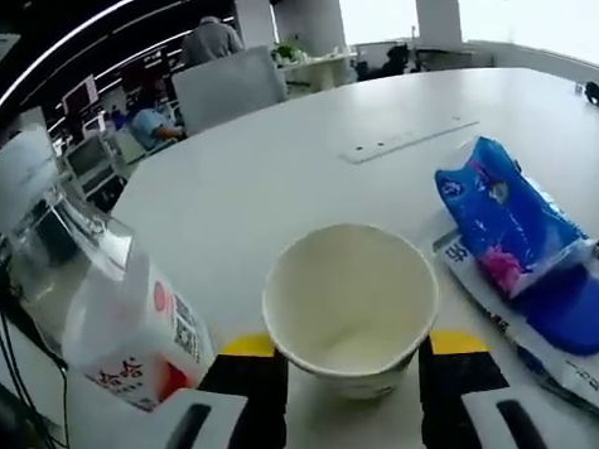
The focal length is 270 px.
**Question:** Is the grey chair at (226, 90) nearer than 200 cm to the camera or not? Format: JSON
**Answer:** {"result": true}

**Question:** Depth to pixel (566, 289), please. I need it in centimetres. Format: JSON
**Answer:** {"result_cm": 11.1}

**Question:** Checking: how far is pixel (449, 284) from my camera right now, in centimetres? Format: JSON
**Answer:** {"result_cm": 17.1}

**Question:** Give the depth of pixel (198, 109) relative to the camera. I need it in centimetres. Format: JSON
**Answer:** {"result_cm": 96.2}

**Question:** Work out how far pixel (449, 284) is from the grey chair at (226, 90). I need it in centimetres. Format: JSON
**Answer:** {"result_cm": 109.6}

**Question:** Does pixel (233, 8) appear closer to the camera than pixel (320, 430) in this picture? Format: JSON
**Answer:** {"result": false}

